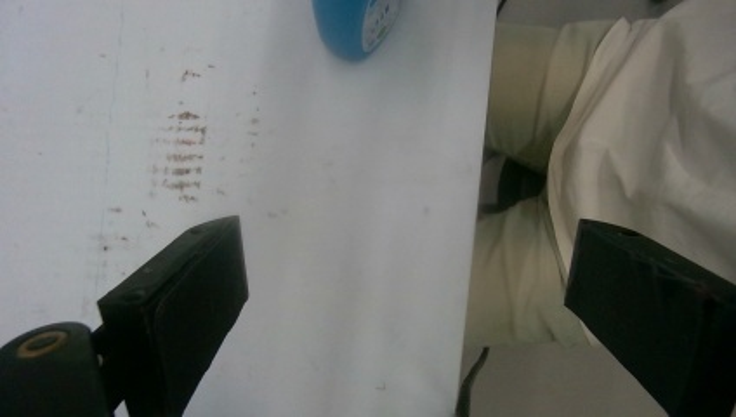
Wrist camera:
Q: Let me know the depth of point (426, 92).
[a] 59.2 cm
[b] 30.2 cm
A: [b]
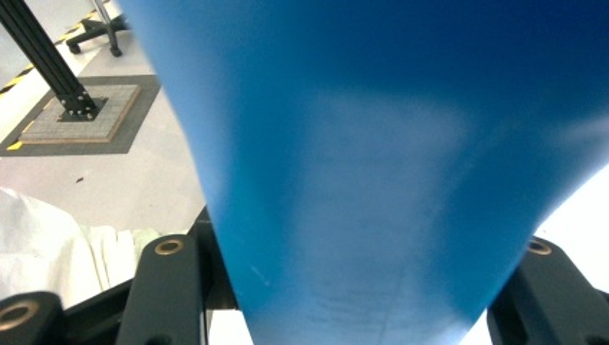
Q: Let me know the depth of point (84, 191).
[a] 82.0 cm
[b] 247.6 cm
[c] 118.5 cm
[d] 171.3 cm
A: [c]
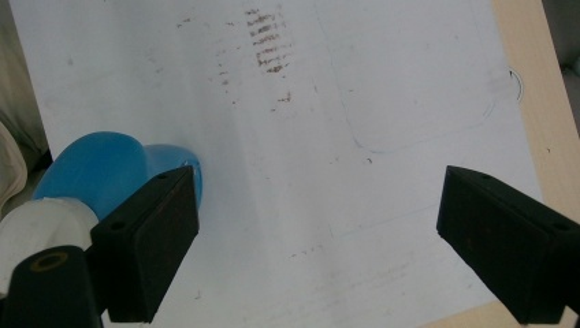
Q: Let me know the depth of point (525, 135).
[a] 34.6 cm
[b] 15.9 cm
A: [a]
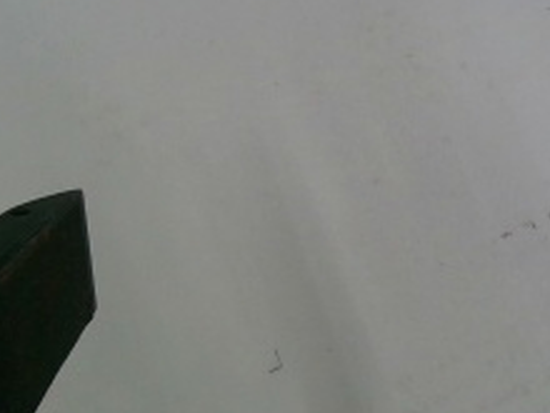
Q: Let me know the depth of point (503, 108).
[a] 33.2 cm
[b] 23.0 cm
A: [b]
